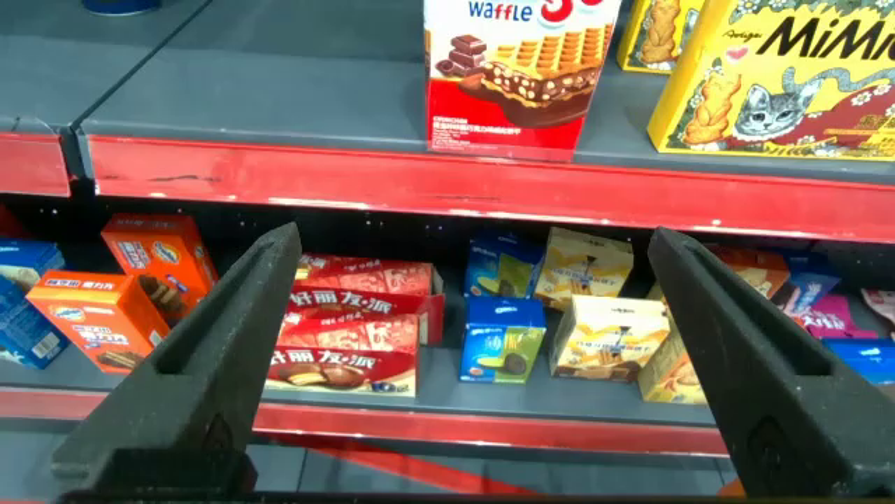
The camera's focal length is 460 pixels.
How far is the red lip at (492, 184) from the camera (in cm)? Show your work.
Physical size ~ 3.7 cm
Endpoints: (490, 217), (494, 161)
Size in the image = sqrt((494 - 490)**2 + (217 - 161)**2) = 56 px
Distance = focal length * physical size / size in the image = 460 * 3.7 / 56 = 30.4 cm
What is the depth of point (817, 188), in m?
0.312
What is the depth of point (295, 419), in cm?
60.0
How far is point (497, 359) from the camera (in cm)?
58.6
